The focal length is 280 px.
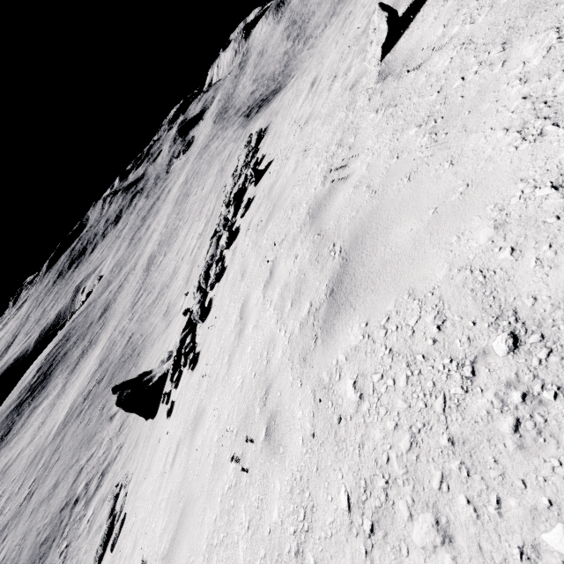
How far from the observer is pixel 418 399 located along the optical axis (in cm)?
140

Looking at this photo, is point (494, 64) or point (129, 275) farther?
point (129, 275)

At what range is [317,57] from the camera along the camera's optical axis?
13625 mm

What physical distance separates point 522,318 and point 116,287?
219 ft

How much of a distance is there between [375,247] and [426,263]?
59 cm

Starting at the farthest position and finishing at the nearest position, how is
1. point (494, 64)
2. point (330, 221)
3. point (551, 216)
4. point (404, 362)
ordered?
point (330, 221)
point (494, 64)
point (404, 362)
point (551, 216)

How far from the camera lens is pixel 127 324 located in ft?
101

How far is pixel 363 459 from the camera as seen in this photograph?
152cm

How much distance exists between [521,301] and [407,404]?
703 mm

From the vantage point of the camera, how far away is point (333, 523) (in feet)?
5.04

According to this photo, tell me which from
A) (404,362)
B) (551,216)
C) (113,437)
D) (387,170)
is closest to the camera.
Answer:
(551,216)

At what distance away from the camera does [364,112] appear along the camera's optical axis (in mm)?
4035

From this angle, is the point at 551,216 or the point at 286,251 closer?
the point at 551,216

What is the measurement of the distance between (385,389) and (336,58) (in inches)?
386

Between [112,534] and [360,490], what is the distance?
558 inches

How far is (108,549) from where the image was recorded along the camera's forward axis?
33.4 ft

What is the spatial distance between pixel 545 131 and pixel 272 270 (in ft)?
11.0

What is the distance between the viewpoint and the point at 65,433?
23922 millimetres

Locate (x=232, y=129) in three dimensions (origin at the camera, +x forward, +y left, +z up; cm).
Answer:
(4781, 844, 2577)

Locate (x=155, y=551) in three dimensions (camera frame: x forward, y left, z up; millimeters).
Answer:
(4500, 2018, -4296)

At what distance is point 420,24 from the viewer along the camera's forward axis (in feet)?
12.2

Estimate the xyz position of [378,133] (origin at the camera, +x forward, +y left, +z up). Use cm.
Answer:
(329, -113, 173)
